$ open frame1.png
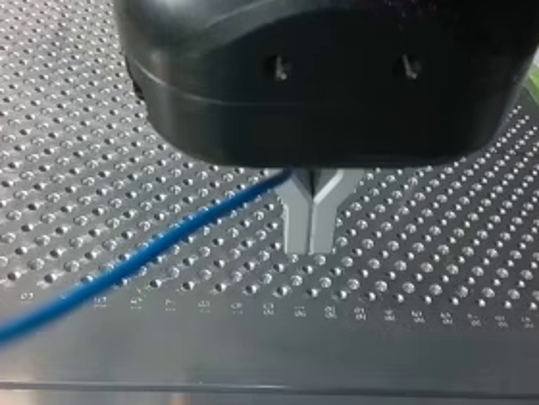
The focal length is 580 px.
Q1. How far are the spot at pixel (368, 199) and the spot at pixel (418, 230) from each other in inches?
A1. Approximately 1.8 in

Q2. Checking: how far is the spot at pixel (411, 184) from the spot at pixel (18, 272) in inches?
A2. Approximately 12.2 in

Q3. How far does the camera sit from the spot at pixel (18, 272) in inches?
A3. Approximately 13.4 in

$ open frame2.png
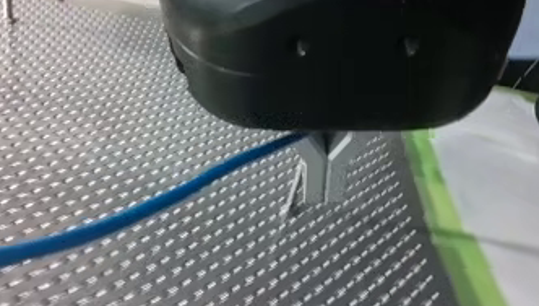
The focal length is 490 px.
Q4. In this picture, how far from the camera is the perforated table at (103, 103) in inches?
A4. Approximately 22.7 in

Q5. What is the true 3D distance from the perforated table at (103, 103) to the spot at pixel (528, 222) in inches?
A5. Approximately 20.4 in

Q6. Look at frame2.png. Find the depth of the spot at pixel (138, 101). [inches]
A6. Approximately 23.5 in

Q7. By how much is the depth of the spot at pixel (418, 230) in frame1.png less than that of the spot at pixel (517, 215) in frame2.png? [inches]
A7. 5.5 in

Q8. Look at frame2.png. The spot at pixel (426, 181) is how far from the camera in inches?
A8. Approximately 23.2 in

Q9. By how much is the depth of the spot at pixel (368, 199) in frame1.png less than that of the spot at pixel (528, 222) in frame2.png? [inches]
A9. 4.5 in

